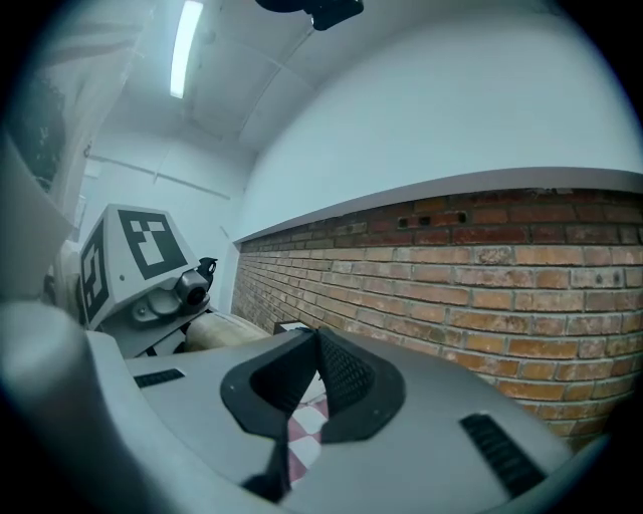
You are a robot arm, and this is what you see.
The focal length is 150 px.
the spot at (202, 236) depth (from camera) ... 184.8 centimetres
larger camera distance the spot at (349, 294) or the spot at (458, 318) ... the spot at (349, 294)
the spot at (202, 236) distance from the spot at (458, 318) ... 263.3 centimetres
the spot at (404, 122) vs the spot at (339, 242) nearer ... the spot at (404, 122)
